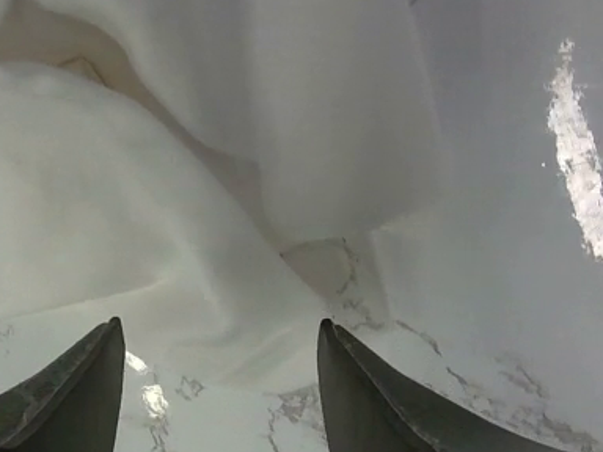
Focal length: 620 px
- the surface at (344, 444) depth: 4.5 inches
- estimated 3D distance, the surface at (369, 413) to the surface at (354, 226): 3.9 inches
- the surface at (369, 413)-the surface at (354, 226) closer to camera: the surface at (369, 413)
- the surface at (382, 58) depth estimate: 6.7 inches
